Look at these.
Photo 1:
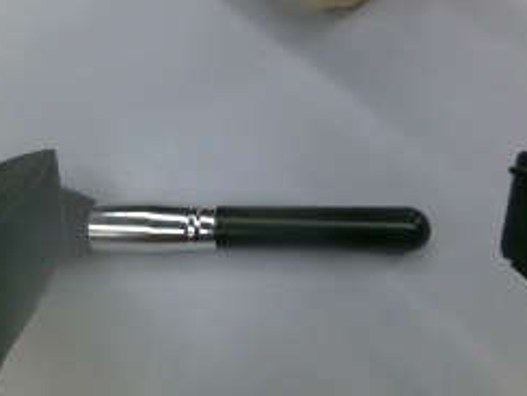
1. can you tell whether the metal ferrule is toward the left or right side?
left
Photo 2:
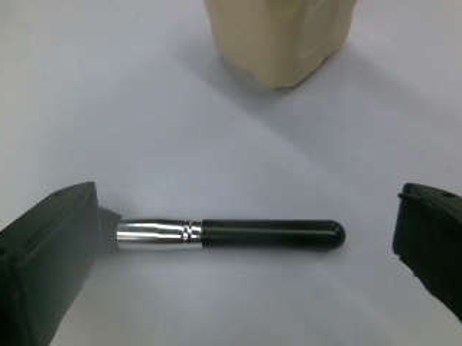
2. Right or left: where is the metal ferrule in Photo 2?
left
